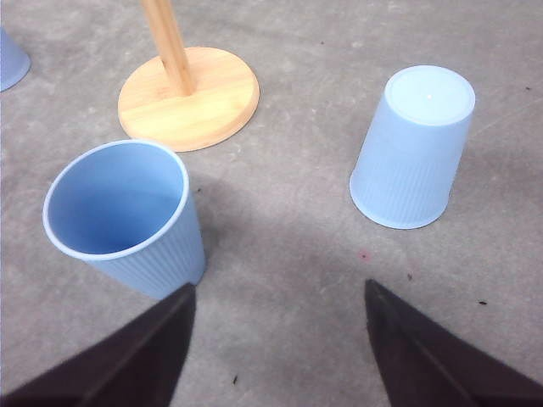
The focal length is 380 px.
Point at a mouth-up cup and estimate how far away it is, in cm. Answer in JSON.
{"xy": [128, 216], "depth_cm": 28.7}
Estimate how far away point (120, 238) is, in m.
0.291
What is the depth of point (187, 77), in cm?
38.7
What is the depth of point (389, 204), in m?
0.301
